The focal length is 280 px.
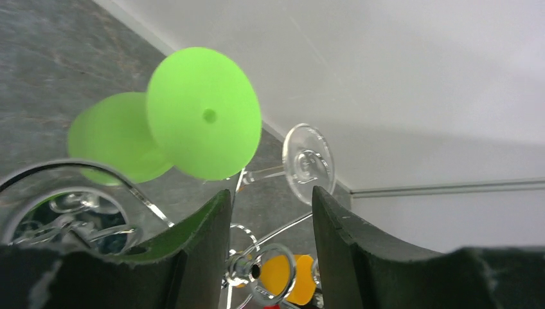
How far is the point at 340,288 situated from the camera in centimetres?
8.2

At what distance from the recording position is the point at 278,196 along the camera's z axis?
2.423 ft

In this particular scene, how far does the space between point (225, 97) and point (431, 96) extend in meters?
0.545

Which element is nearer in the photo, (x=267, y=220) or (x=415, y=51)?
(x=415, y=51)

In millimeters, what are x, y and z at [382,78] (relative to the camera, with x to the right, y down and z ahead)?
(209, -153, 550)

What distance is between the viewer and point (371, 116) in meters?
0.672

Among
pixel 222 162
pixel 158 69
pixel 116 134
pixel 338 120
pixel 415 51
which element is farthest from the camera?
pixel 338 120

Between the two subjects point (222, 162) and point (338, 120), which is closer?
point (222, 162)

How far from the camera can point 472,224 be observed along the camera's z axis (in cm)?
87.0

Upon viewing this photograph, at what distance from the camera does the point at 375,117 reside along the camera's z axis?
26.32 inches

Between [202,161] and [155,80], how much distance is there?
48 mm

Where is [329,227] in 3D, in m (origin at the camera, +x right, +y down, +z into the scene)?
(0.018, 0.025, 0.096)

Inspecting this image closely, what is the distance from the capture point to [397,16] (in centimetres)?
42.6

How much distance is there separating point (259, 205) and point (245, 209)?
49mm

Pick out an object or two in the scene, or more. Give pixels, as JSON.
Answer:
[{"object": "green glass", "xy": [204, 122]}]

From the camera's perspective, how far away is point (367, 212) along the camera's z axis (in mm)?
1096

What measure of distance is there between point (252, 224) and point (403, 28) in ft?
1.620

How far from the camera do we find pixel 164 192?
49.0cm
